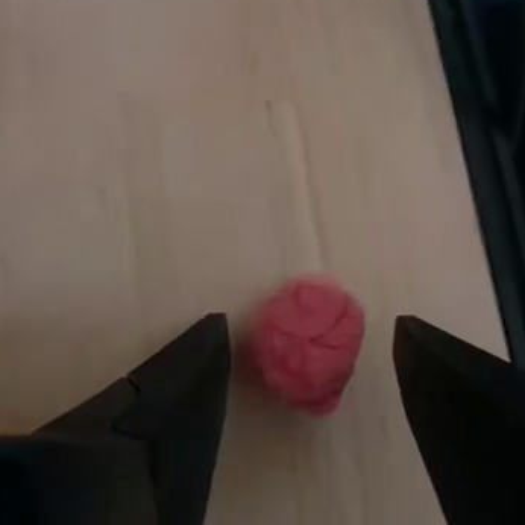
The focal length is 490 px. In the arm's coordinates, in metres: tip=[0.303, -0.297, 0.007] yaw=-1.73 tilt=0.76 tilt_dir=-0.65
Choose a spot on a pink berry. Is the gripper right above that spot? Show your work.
Pink berry: pixel (308, 343)
Going straight down, the gripper lands at: (311, 342)
Error right in the picture ~ -0.007 m
Error up in the picture ~ -0.001 m
Picture right, in the arm's axes = (cos(yaw), sin(yaw)) = (cos(-1.73), sin(-1.73)) = (-0.159, -0.987)
Picture up, in the arm's axes = (-sin(yaw), cos(yaw)) = (0.987, -0.159)
Move = error right * picture right + error up * picture up = -0.007 * (-0.159, -0.987) + (-0.001) * (0.987, -0.159) = (0.000, 0.007) m
Goal = tip + move = (0.303, -0.297) + (0.000, 0.007) = (0.303, -0.290) m
Distance to move = sqrt(0.000**2 + 0.007**2) = 0.007 m
Lined up (within 0.02 m)? 0.007 < 0.02, so yes
